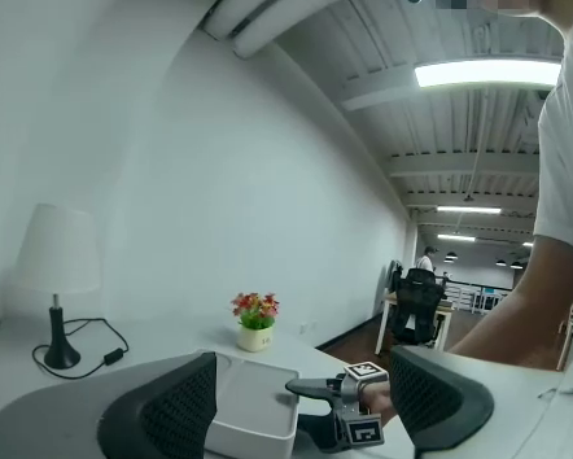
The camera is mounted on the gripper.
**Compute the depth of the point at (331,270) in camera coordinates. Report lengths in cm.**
200.9

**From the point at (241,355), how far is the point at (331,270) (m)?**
1.596

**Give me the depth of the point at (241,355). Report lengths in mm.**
538

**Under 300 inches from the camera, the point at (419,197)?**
yes

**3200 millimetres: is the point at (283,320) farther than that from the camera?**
no

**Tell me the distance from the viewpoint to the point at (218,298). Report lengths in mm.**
1121

